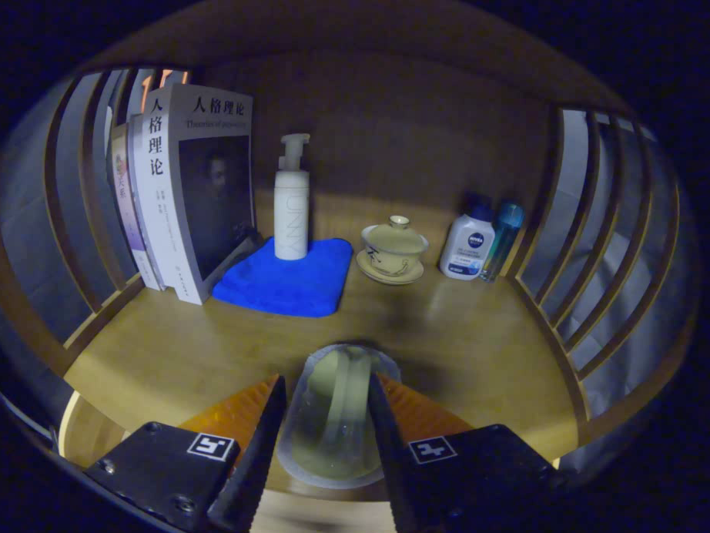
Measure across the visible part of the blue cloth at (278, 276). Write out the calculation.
Actual size ≈ 13.6 cm
Endpoints: (223, 276), (345, 278)
Apparent size = √((345 - 223)² + (278 - 276)²) = 122 px
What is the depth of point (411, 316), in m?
0.26
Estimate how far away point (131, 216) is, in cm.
18.5
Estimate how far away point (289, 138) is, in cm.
24.0
